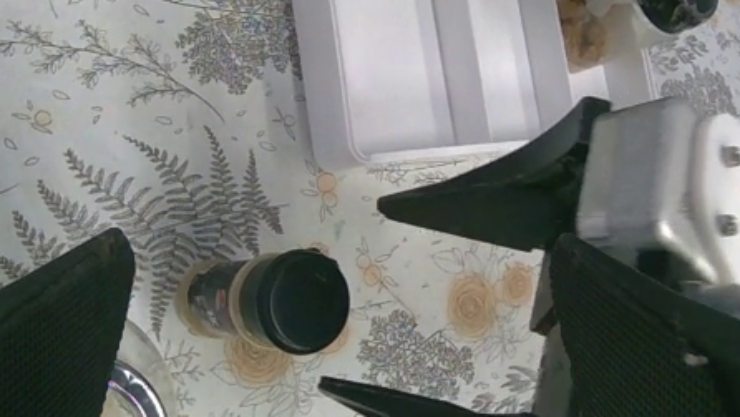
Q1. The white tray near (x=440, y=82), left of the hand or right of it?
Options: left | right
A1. right

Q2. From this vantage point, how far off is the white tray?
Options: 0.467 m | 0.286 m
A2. 0.467 m

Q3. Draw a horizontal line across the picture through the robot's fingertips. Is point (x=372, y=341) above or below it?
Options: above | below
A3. below

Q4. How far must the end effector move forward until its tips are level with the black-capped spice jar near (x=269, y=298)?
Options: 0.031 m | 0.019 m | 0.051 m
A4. 0.051 m

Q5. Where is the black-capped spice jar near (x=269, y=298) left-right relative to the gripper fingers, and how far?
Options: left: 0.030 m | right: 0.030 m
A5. left: 0.030 m

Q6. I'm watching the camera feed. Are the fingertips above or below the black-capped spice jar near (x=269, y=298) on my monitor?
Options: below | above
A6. above

